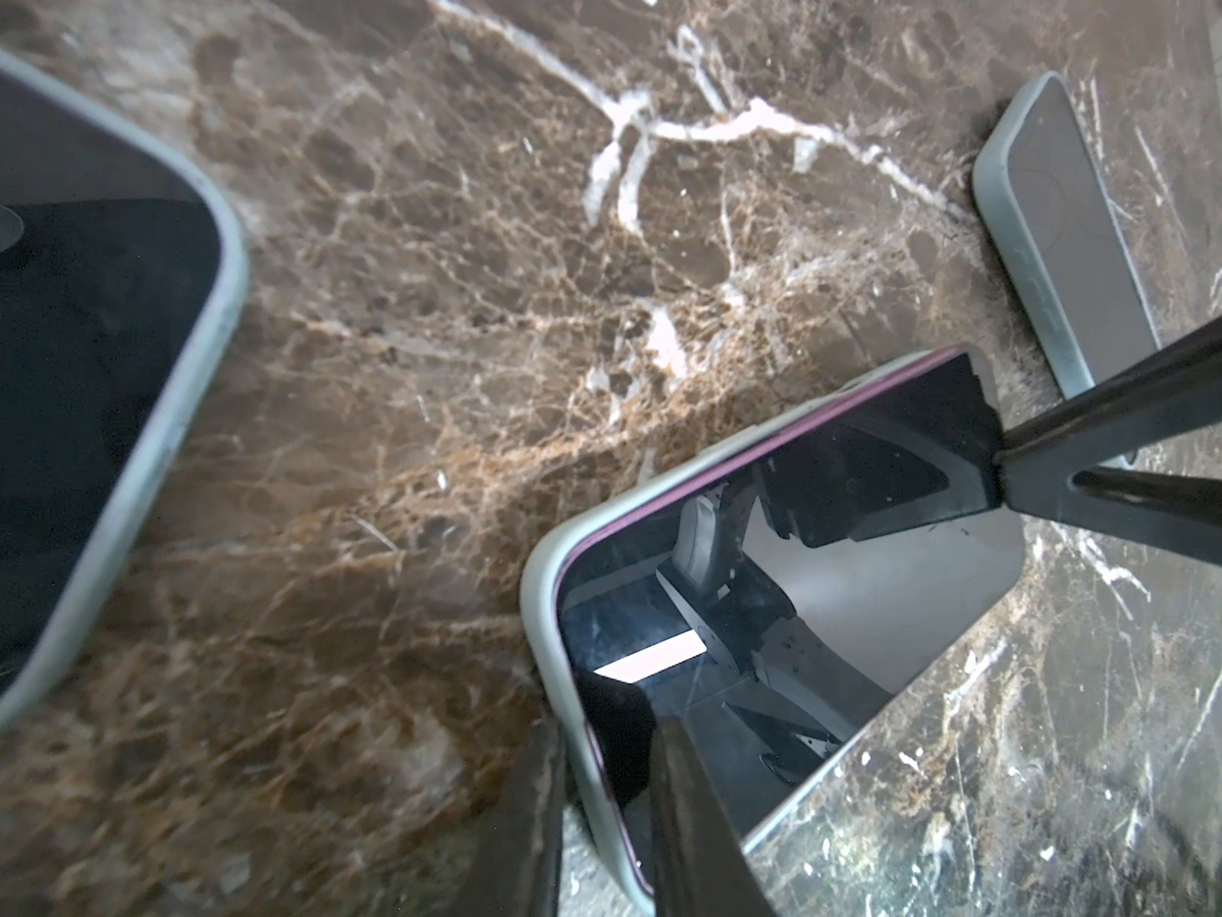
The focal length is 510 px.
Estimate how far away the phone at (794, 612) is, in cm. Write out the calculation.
Actual span ≈ 7.4 cm
Edges: (710, 448), (857, 734)
Apparent span = √((857 − 710)² + (734 − 448)²) = 322 px
Depth = focal length × actual span / apparent span = 510 × 7.4 / 322 = 11.7 cm
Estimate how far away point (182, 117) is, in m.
0.077
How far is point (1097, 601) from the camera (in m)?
0.222
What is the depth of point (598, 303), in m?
0.109
